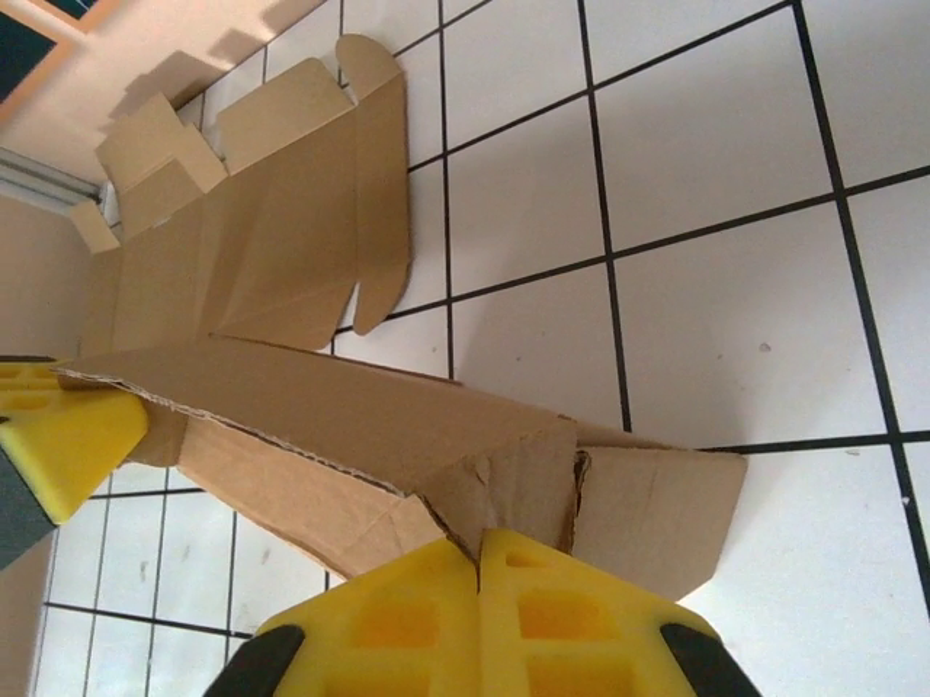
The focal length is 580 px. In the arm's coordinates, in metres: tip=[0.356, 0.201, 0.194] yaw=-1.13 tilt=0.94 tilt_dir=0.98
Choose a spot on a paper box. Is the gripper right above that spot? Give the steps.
Paper box: at (359, 461)
Where the gripper would land: (680, 548)
Gap right in the picture ≈ -0.008 m
Gap up in the picture ≈ 0.016 m
Picture right, in the arm's axes = (cos(yaw), sin(yaw)) = (cos(-1.13), sin(-1.13)) = (0.427, -0.904)
Picture up, in the arm's axes = (-sin(yaw), cos(yaw)) = (0.904, 0.427)
Move = gap right * picture right + gap up * picture up = -0.008 * (0.427, -0.904) + 0.016 * (0.904, 0.427) = (0.011, 0.014) m
Target = tip + move = (0.356, 0.201) + (0.011, 0.014) = (0.367, 0.215) m
Length of the move = sqrt(0.011^2 + 0.014^2) = 0.018 m
Lined up (within 0.02 m)? 0.018 < 0.02, so yes
